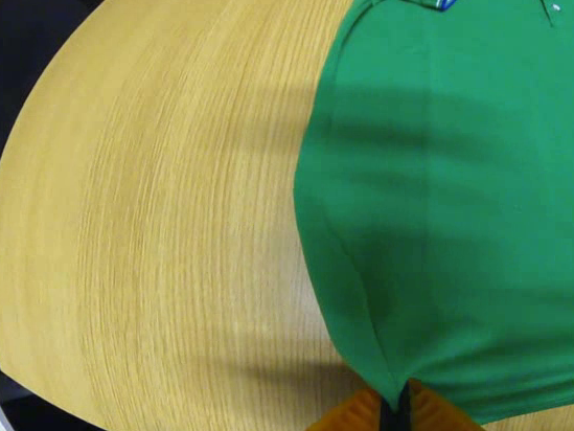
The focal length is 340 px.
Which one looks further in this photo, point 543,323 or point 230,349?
point 230,349

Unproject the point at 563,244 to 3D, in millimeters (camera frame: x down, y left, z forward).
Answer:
(15, -155, 142)

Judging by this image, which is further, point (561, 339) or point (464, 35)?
point (464, 35)

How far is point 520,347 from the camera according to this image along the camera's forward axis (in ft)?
0.438

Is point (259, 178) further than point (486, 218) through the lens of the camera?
Yes

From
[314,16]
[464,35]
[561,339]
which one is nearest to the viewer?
[561,339]

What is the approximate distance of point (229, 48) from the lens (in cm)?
23.6

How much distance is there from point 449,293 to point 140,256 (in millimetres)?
191

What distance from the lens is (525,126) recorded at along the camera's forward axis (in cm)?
16.4

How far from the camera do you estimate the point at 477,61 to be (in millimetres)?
182

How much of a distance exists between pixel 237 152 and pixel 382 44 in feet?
0.422

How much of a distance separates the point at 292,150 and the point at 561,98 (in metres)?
0.189

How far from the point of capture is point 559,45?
0.171m

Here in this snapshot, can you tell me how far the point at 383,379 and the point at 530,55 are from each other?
0.886 feet

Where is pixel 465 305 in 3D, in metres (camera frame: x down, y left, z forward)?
(0.053, -0.091, 0.149)

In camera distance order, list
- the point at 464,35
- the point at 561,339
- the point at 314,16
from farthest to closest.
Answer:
the point at 314,16 → the point at 464,35 → the point at 561,339

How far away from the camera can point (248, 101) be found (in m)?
0.213

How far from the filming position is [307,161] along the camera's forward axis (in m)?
0.192

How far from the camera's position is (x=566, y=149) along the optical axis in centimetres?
15.4

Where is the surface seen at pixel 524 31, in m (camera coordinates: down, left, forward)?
(-0.180, -0.165, 0.181)

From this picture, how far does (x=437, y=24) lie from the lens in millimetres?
197

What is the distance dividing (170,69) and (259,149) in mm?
134

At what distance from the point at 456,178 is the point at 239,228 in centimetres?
12.7
